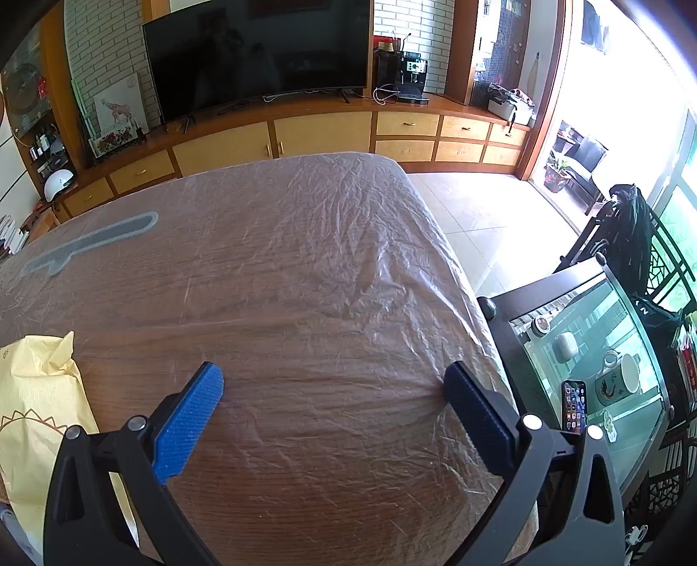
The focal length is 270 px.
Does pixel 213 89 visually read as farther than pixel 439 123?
No

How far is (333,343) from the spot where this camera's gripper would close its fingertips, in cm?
1.6

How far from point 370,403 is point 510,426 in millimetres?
59

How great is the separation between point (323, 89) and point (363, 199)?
150.4 cm

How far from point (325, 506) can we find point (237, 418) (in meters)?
0.052

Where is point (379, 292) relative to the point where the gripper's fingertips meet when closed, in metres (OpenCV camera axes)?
(0.021, -0.038, 0.008)

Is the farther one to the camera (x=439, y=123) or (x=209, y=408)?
(x=439, y=123)

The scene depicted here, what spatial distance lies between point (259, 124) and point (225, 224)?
128.6 cm

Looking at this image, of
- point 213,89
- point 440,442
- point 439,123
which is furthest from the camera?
point 439,123

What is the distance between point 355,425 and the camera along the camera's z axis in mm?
101

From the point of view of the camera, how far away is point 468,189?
153.4cm

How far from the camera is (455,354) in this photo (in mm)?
117

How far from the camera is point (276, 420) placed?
10.2 cm

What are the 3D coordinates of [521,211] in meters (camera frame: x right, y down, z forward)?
(1.241, -0.558, 1.431)

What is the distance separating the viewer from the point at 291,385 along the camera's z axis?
0.111 metres

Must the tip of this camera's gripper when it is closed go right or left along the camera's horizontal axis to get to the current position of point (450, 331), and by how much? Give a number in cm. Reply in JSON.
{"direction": "right", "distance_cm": 5.5}

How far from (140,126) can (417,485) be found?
6.775 ft

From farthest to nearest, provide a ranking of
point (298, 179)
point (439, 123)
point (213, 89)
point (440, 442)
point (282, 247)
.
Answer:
point (439, 123) → point (213, 89) → point (298, 179) → point (282, 247) → point (440, 442)

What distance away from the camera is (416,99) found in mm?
1239

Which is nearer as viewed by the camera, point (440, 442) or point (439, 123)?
point (440, 442)

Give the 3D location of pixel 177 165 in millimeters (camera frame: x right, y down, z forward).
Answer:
(-859, -701, 1152)

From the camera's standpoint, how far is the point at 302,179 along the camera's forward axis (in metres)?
0.206

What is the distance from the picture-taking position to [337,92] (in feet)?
4.231

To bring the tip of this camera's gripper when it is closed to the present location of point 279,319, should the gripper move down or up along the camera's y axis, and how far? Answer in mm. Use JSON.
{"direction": "up", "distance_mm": 25}

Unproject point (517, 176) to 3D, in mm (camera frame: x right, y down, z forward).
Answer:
(1500, -978, 1692)

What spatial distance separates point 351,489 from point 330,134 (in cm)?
151.3

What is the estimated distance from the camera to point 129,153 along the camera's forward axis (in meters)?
1.045
